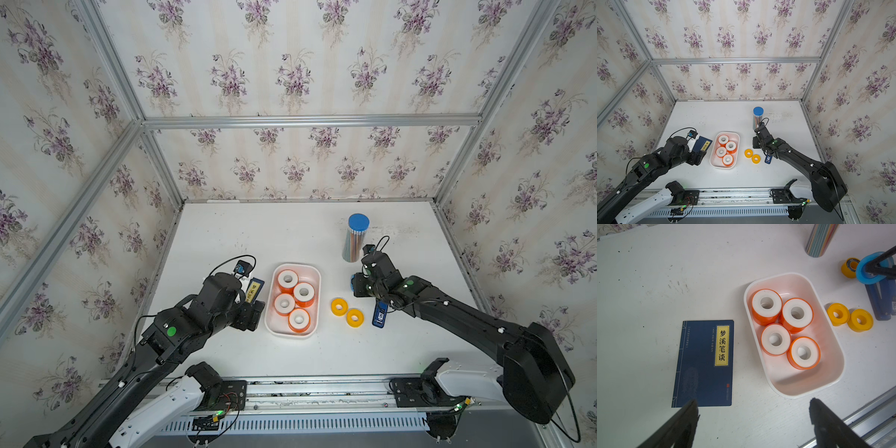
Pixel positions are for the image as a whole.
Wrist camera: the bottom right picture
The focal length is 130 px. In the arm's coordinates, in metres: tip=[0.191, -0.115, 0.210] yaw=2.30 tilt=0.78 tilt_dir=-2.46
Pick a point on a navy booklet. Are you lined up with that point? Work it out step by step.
Navy booklet: at (704, 363)
Where the gripper would land if lowered straight down: (754, 386)
Gap right in the image ≈ -0.114 m
Gap up in the image ≈ 0.048 m
Image right, in the arm's axes = (cos(yaw), sin(yaw)) = (cos(2.30), sin(2.30)) = (-0.666, 0.746)
Image up, in the arm's axes = (-sin(yaw), cos(yaw)) = (-0.746, -0.666)
Move = gap right * image right + gap up * image up = -0.114 * (-0.666, 0.746) + 0.048 * (-0.746, -0.666) = (0.040, -0.117) m
New position = tip + move = (0.191, -0.115) + (0.040, -0.117) = (0.231, -0.232) m
Length of the move = sqrt(0.040^2 + (-0.117)^2) = 0.124 m
Lined up (within 0.02 m)? 0.124 >= 0.02, so no
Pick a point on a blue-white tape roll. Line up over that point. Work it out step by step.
Blue-white tape roll: at (862, 275)
Where the gripper would land if lowered straight down: (754, 386)
Gap right in the image ≈ 0.234 m
Gap up in the image ≈ 0.216 m
Image right, in the arm's axes = (cos(yaw), sin(yaw)) = (cos(2.30), sin(2.30)) = (-0.666, 0.746)
Image up, in the arm's axes = (-sin(yaw), cos(yaw)) = (-0.746, -0.666)
Move = gap right * image right + gap up * image up = 0.234 * (-0.666, 0.746) + 0.216 * (-0.746, -0.666) = (-0.317, 0.031) m
New position = tip + move = (0.191, -0.115) + (-0.317, 0.031) = (-0.126, -0.084) m
Length of the move = sqrt((-0.317)^2 + 0.031^2) = 0.319 m
Lined up before moving (within 0.02 m)? 0.319 >= 0.02, so no
